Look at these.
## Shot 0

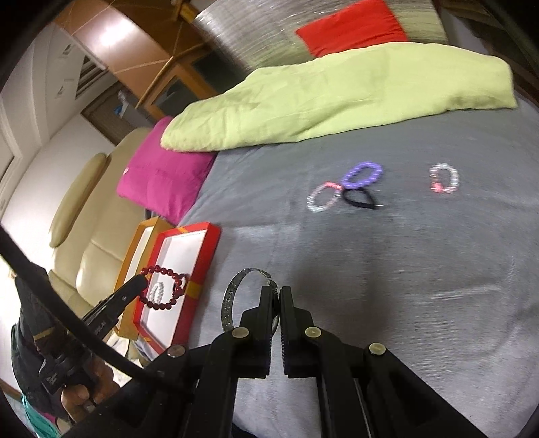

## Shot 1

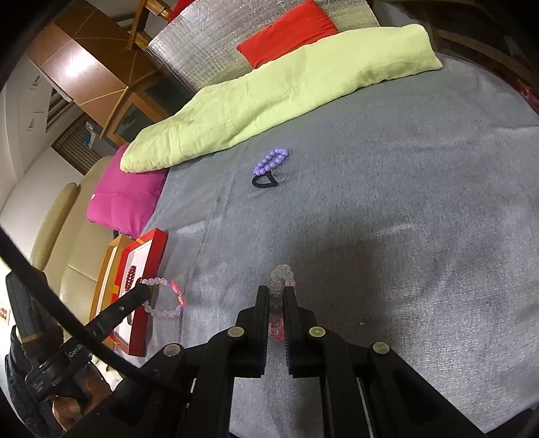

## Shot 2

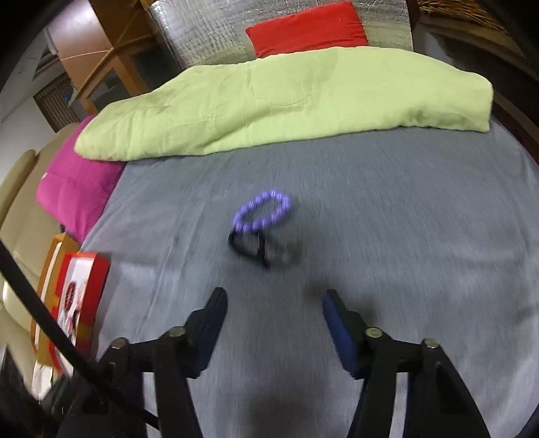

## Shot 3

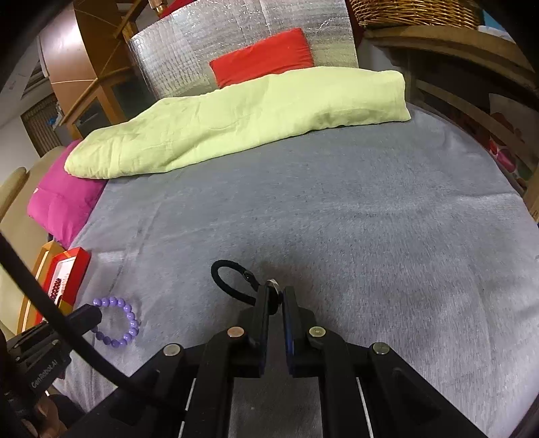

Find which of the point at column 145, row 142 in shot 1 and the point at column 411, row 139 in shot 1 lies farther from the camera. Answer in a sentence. Depth comparison of the point at column 145, row 142 in shot 1 and the point at column 411, row 139 in shot 1: the farther is the point at column 145, row 142 in shot 1.
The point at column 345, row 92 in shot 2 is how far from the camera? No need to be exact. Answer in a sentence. From the look of it, the point at column 345, row 92 in shot 2 is 23 cm from the camera.
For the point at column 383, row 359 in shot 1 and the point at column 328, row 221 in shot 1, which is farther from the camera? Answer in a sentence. Comparing the point at column 328, row 221 in shot 1 and the point at column 383, row 359 in shot 1, the more distant object is the point at column 328, row 221 in shot 1.
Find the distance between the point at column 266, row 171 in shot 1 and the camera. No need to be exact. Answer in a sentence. The image puts the point at column 266, row 171 in shot 1 at a depth of 29 cm.
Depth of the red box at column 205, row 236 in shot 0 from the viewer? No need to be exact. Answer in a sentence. The camera sees the red box at column 205, row 236 in shot 0 at a depth of 35 cm.
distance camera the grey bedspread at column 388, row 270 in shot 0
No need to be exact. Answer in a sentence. The distance from the camera to the grey bedspread at column 388, row 270 in shot 0 is 19 cm.
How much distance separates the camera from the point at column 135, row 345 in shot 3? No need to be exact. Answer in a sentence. The distance between the camera and the point at column 135, row 345 in shot 3 comes out to 16 cm.
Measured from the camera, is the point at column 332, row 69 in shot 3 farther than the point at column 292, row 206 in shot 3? yes
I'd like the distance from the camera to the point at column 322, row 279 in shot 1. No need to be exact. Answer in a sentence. Along the camera's viewing axis, the point at column 322, row 279 in shot 1 is 17 cm out.
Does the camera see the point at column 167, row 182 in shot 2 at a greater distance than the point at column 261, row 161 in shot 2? yes
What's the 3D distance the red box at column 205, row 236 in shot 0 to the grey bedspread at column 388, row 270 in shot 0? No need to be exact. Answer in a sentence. The segment joining the red box at column 205, row 236 in shot 0 and the grey bedspread at column 388, row 270 in shot 0 has a length of 29 cm.
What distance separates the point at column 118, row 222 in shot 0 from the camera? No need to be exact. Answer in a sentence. The range from the camera to the point at column 118, row 222 in shot 0 is 63 cm.
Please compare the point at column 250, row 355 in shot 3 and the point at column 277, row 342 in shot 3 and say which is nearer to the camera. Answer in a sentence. Of the point at column 250, row 355 in shot 3 and the point at column 277, row 342 in shot 3, the camera is closer to the point at column 250, row 355 in shot 3.
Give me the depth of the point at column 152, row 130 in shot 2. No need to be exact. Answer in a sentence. The depth of the point at column 152, row 130 in shot 2 is 29 cm.
